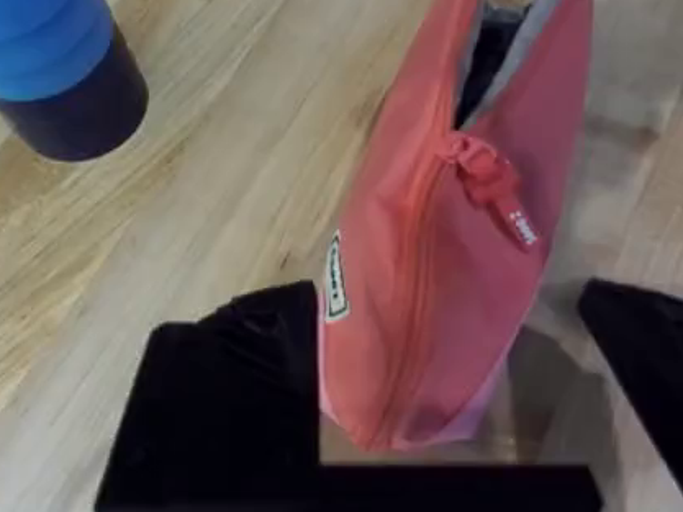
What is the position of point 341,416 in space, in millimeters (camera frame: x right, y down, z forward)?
(0, 57, 212)

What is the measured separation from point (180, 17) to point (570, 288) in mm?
270

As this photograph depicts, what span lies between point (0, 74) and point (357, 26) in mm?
196

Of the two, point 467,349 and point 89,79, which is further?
point 89,79

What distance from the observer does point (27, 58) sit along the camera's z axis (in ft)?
0.807

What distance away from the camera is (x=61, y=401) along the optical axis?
276mm

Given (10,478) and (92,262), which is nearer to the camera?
(10,478)

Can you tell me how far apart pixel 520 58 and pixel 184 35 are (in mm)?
221

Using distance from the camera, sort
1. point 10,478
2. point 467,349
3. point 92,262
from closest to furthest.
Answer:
1. point 467,349
2. point 10,478
3. point 92,262

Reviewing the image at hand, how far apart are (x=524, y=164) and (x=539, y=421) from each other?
128mm

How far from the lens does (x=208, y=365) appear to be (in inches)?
5.64

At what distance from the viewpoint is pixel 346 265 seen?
211 millimetres

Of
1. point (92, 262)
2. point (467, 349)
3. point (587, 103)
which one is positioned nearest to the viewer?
point (467, 349)

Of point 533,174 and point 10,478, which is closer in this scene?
point 533,174

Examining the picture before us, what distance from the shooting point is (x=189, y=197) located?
1.030ft

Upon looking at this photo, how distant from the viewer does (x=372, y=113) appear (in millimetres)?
333

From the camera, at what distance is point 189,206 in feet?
1.024

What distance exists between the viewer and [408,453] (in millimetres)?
261

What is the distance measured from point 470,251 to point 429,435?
0.068m

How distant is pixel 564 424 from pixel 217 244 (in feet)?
0.613

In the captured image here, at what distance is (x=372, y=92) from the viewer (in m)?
0.338

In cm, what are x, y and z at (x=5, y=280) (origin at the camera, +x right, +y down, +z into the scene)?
(-17.1, 1.3, 29.6)

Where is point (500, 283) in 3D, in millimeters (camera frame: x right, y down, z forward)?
(56, 10, 213)
